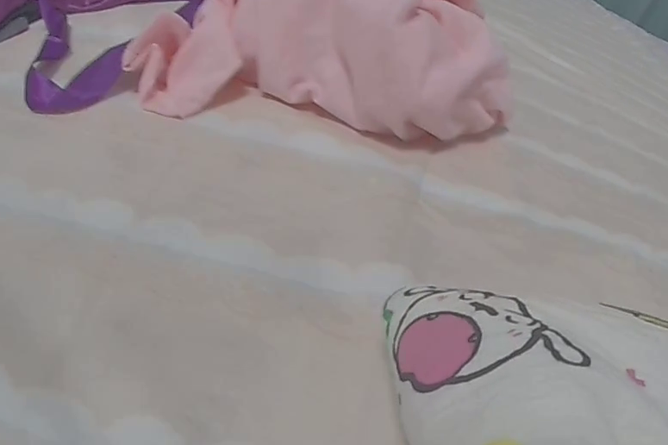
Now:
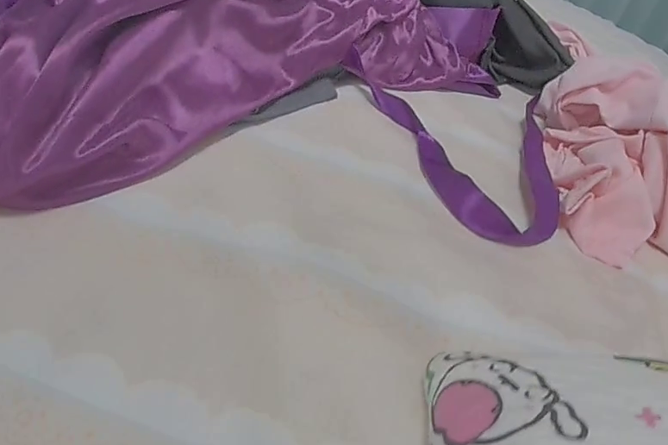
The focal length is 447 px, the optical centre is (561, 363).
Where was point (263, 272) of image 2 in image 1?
out of view
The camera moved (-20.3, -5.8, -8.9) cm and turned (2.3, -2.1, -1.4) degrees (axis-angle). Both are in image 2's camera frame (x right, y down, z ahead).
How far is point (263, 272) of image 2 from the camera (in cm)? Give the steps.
Match in image 1: out of view, so can't triangulate
Depth by eye ≈ 14.4 cm
